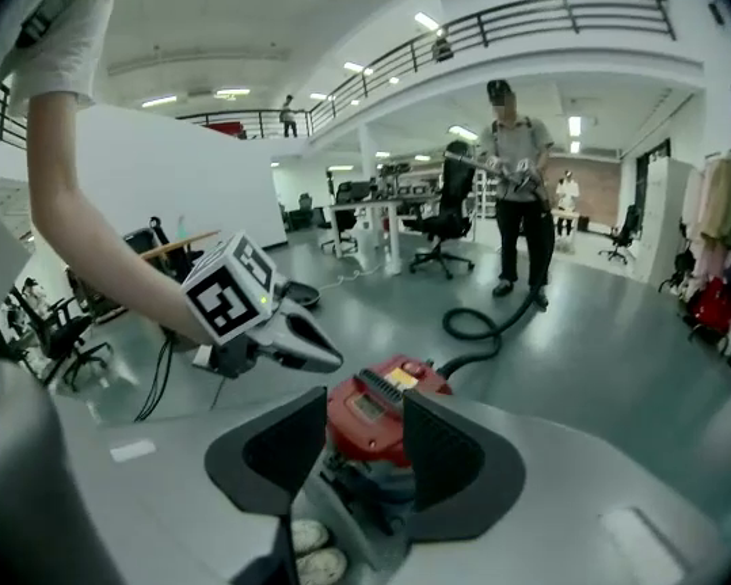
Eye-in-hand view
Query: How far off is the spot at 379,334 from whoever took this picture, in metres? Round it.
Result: 1.20 metres
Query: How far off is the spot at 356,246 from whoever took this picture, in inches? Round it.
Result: 128 inches
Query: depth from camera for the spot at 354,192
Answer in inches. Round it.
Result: 88 inches
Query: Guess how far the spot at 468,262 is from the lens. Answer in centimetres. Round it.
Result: 191 centimetres
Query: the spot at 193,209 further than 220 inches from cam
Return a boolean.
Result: False
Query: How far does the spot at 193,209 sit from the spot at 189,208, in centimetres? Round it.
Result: 7 centimetres
